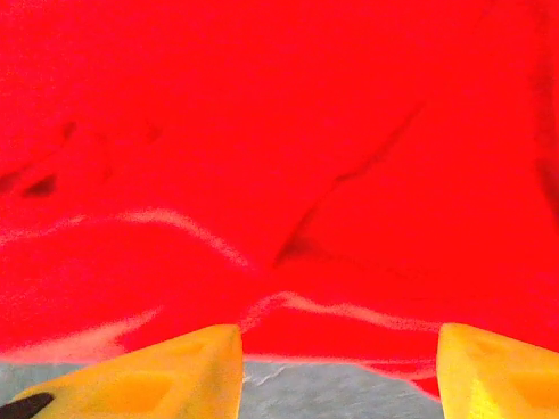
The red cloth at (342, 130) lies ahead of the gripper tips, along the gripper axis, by 0.105 metres.
